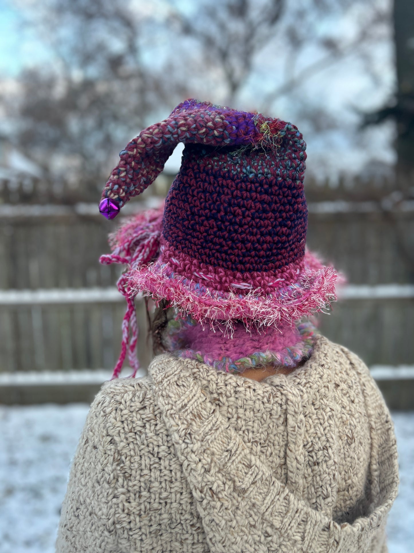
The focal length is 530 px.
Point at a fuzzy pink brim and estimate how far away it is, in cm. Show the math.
Location: (240, 304)
Opposite edges: (132, 287), (334, 297)
Span in the image = √((334 - 132)² + (297 - 287)²) = 202 px
True span ≈ 24.6 cm
Distance from the camera = focal length · true span / span in the image = 530 · 24.6 / 202 = 64.5 cm
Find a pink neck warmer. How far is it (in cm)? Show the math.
Location: (241, 344)
Opposite edges: (167, 342), (312, 347)
Span in the image = √((312 - 167)² + (347 - 342)²) = 145 px
True span ≈ 18.5 cm
Distance from the camera = focal length · true span / span in the image = 530 · 18.5 / 145 = 67.6 cm
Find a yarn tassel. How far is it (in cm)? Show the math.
Location: (134, 256)
Opposite edges: (117, 377), (141, 213)
Span in the image = √((141 - 117)² + (377 - 213)²) = 166 px
True span ≈ 23.5 cm
Distance from the camera = focal length · true span / span in the image = 530 · 23.5 / 166 = 75.0 cm
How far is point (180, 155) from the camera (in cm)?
64.5
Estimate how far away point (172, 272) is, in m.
0.66
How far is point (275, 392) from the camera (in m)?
0.64
